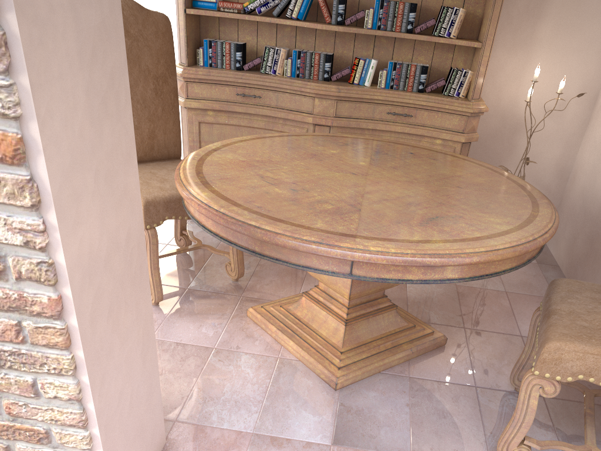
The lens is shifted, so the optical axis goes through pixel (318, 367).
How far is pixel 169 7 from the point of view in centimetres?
581

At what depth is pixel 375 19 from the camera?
9.90ft

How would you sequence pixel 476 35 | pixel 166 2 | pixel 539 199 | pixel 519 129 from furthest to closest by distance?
1. pixel 166 2
2. pixel 519 129
3. pixel 476 35
4. pixel 539 199

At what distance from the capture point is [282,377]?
2.24 metres

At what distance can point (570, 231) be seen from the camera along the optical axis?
3.41m

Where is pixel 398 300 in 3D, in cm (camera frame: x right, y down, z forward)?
(43, -36, 289)

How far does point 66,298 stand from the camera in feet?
3.65

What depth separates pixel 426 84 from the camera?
3314mm

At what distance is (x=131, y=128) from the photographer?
1260 millimetres

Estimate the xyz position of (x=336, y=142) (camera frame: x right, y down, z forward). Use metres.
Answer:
(0.08, -1.09, 2.58)

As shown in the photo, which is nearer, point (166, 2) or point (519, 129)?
point (519, 129)

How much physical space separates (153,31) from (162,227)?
118 centimetres

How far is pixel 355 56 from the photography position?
3.28 m

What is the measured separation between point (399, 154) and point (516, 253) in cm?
107

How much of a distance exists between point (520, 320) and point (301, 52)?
203 centimetres

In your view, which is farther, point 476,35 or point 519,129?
point 519,129

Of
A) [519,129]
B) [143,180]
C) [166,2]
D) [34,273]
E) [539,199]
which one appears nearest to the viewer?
[34,273]

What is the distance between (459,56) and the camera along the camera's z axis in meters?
3.21

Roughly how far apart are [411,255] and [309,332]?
909 mm

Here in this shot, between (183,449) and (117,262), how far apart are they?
77cm

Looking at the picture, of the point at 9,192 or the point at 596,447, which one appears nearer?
the point at 9,192

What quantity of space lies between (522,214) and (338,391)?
966 millimetres

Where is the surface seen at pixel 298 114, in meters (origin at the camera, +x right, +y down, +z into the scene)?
(-0.12, -1.55, 3.25)
